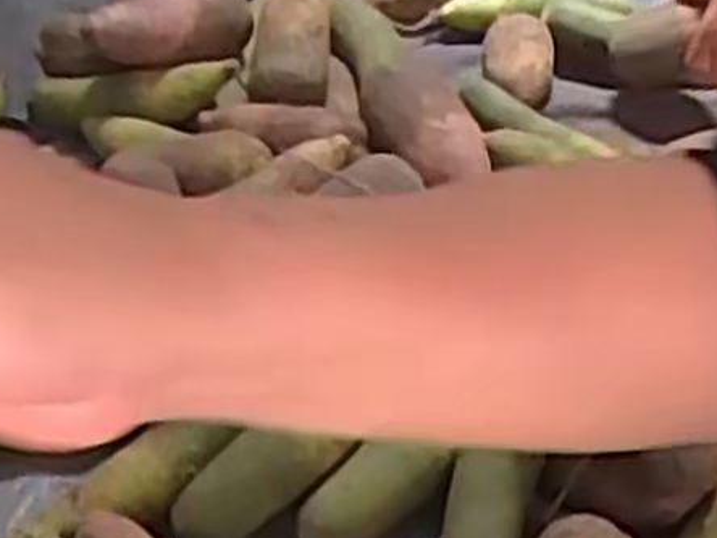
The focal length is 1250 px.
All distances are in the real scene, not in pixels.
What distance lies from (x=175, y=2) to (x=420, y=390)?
939 millimetres

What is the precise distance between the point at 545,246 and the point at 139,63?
949mm

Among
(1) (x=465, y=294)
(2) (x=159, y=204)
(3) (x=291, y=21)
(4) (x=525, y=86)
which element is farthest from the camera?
(4) (x=525, y=86)

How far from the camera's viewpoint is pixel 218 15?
1.18 metres

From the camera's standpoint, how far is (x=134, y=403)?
259 mm

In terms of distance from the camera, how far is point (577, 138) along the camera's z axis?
3.636 feet

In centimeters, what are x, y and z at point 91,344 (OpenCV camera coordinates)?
(-5.1, 1.4, 23.9)

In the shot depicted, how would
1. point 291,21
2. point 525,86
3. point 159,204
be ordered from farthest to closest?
point 525,86, point 291,21, point 159,204

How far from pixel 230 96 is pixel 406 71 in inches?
8.25

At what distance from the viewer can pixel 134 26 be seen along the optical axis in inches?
45.62

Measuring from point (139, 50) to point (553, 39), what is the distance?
42.3 centimetres

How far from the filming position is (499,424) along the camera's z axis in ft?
1.03

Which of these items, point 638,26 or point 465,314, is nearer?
point 465,314

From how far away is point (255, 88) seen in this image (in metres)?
1.17

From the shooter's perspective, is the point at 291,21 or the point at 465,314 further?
the point at 291,21

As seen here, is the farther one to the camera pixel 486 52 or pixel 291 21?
pixel 486 52

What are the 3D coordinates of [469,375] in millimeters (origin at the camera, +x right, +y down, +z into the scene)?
(27, 26, 301)

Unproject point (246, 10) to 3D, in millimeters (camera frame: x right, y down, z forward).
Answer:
(-110, -252, 1214)

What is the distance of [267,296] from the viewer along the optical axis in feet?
0.86

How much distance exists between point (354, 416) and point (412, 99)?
2.420 ft

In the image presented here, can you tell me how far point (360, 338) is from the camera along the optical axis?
28.1cm

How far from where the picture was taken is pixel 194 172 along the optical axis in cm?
100.3

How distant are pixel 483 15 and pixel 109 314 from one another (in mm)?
1203
